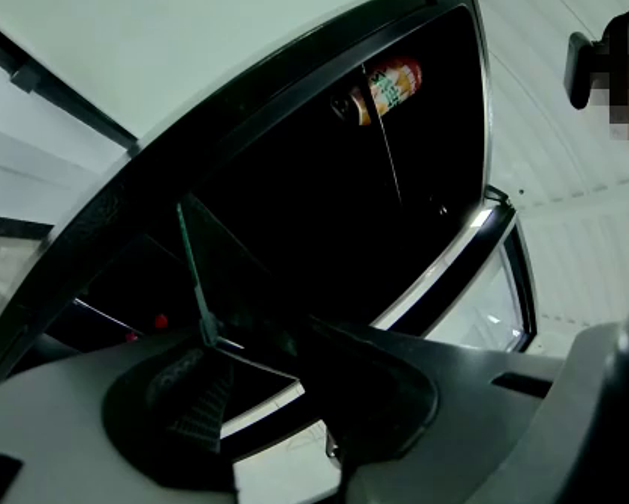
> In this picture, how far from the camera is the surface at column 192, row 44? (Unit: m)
0.48
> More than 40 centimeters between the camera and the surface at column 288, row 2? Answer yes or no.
yes
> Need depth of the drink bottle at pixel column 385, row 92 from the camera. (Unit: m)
0.22
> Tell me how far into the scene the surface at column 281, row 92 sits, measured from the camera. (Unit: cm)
10
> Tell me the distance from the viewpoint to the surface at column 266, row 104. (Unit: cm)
10
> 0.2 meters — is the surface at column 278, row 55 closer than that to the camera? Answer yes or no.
yes
